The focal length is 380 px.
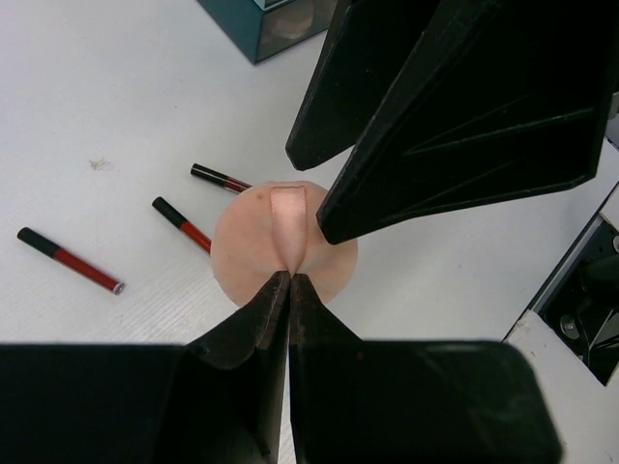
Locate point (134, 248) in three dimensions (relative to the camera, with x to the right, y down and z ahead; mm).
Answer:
(-168, 10, 370)

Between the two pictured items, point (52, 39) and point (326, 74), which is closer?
point (326, 74)

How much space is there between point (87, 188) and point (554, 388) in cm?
55.5

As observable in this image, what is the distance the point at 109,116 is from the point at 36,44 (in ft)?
0.385

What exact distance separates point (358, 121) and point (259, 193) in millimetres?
52

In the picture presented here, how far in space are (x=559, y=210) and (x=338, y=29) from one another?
519 mm

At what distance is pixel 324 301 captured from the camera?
151 millimetres

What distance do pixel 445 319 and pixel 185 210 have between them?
31.0cm

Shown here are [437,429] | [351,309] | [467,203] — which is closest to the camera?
[437,429]

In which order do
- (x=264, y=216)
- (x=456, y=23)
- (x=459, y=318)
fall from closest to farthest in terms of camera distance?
(x=456, y=23) → (x=264, y=216) → (x=459, y=318)

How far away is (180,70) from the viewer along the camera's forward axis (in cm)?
44.6

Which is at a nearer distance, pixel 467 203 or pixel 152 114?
pixel 467 203

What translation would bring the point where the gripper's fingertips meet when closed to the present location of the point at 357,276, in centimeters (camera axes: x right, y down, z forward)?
(6.2, 2.5, 26.7)

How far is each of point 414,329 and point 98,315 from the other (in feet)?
1.043

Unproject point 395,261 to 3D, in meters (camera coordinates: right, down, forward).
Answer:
(0.102, 0.027, 0.433)

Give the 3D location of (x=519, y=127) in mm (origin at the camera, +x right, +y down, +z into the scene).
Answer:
(59, -30, 102)

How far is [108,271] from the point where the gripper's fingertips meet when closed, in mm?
276

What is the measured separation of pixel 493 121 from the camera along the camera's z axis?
103mm

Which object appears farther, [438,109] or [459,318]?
[459,318]

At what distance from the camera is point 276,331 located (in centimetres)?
9.3

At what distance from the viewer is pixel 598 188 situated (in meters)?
0.552

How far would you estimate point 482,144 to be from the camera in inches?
4.26

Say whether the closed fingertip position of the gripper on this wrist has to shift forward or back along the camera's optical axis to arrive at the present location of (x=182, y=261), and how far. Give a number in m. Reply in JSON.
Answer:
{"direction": "forward", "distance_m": 0.227}

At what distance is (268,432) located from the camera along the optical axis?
0.090m

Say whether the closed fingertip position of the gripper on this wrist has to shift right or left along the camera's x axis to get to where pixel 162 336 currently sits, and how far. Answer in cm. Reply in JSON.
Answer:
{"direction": "left", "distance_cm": 12.9}

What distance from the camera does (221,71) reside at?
18.08 inches

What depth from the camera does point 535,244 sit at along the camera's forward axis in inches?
19.29
